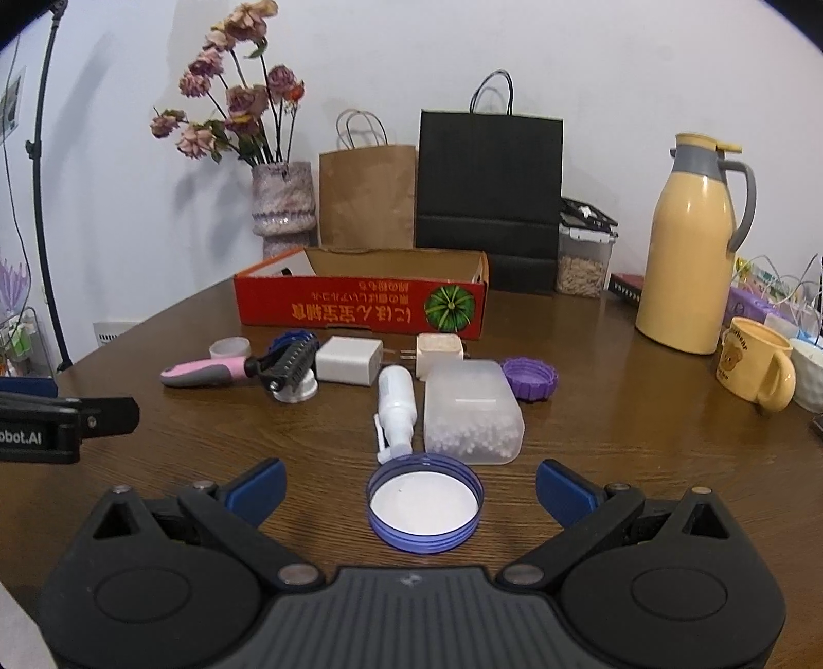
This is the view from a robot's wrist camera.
Q: If the small white spray bottle seen at x=394, y=407 were moved to the other side of the ridged purple cap seen at x=529, y=379, which way would it travel in the picture, left or right?
A: Right.
Q: Asked to hand over the left-hand one of the two as seen in the picture, which would you give, the ridged purple cap seen at x=529, y=379 or the small white spray bottle seen at x=394, y=407?
A: The small white spray bottle.
